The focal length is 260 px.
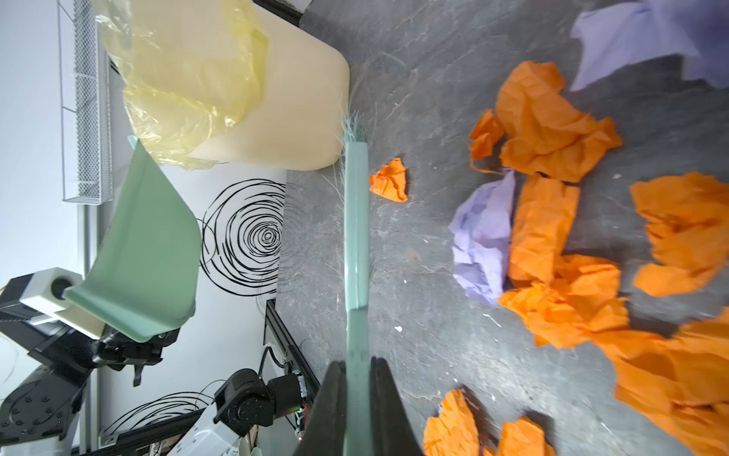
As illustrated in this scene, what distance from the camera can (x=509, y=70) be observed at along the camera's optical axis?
0.683 feet

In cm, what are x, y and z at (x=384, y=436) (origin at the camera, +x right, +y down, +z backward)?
(0.7, 4.7, -6.1)

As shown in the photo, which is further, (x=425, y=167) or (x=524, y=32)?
(x=425, y=167)

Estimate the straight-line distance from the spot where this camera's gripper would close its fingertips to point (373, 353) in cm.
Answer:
26.7

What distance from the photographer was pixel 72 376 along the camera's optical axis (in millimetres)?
314

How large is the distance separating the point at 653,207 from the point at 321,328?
439 mm

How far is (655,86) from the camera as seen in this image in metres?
0.14

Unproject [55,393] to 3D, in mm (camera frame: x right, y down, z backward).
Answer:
(-353, 183, -298)

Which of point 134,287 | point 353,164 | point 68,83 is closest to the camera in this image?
point 353,164

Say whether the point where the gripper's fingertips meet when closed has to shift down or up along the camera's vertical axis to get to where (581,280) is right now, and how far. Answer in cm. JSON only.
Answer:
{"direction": "up", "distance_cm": 2.0}

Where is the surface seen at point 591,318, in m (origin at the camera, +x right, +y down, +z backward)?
(0.141, 0.051, -0.153)

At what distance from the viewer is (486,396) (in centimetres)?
21.2

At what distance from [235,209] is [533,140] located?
2.235 feet

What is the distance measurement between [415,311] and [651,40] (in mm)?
251

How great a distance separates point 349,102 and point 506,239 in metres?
0.32

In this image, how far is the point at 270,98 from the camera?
1.101 ft

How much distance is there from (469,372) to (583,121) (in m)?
0.20

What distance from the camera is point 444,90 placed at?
25.9 centimetres

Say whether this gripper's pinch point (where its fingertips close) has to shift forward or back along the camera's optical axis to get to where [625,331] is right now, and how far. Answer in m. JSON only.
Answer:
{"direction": "forward", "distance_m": 0.050}

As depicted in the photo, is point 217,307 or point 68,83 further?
point 217,307

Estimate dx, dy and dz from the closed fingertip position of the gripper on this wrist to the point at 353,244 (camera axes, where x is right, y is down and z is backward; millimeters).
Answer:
(0, -44, -3)

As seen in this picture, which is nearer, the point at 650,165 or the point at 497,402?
the point at 650,165

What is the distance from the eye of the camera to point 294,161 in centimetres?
41.5

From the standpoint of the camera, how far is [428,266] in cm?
26.8

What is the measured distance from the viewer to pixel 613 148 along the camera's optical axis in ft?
0.51

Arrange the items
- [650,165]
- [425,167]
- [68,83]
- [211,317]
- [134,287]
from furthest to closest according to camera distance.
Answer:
[211,317]
[68,83]
[425,167]
[134,287]
[650,165]

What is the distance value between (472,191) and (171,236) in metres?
0.28
